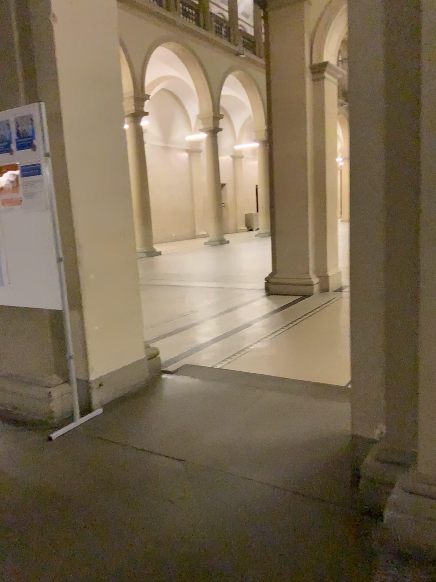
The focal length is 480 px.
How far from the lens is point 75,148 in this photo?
3012 mm

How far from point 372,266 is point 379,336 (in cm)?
31

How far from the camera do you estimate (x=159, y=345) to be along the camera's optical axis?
4426mm

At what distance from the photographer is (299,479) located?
2.27m

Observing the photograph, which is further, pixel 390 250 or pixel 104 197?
pixel 104 197

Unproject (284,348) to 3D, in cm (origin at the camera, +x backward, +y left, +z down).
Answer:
(-430, -60, 56)

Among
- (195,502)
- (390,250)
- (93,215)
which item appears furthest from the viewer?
(93,215)

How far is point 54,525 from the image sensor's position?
202cm

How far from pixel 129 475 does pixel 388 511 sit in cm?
122

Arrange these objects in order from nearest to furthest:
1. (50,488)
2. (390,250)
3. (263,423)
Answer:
(390,250)
(50,488)
(263,423)

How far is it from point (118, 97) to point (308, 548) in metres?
2.85

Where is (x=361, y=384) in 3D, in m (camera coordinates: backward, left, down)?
(-2.23, -0.67, 0.46)

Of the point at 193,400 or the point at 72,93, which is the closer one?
the point at 72,93

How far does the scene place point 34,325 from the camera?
3.27 m

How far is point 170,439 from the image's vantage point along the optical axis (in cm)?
276

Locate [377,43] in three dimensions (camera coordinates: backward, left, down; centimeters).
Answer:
(-194, -65, -97)

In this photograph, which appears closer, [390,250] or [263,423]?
[390,250]

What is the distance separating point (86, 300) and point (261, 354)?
169cm

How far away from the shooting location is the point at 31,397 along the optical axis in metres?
3.21

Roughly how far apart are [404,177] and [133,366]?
2.36m

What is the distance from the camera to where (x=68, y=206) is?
293cm

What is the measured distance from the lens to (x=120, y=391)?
3379 millimetres

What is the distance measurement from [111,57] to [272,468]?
2.71m
